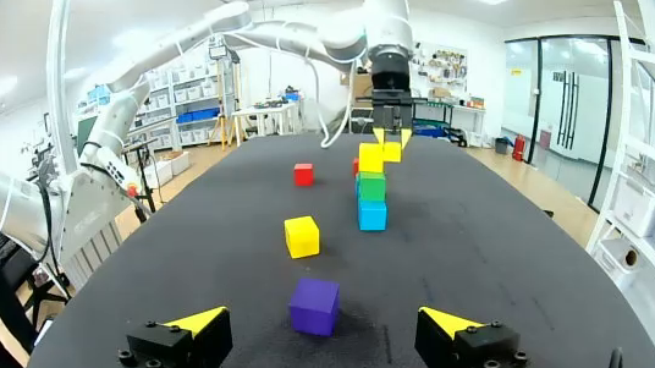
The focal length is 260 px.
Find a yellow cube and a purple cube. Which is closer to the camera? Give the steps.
Yellow cube: at (302, 232), depth ≈ 25.4 cm
Purple cube: at (315, 297), depth ≈ 17.5 cm
Compare the depths: 17.5 < 25.4
Answer: purple cube
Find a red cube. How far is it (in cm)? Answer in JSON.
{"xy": [304, 171], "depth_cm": 42.8}
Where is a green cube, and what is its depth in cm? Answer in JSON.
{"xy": [372, 181], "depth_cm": 30.0}
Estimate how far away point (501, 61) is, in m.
3.506
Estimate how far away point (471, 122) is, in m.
4.251
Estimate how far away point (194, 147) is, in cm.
426.8
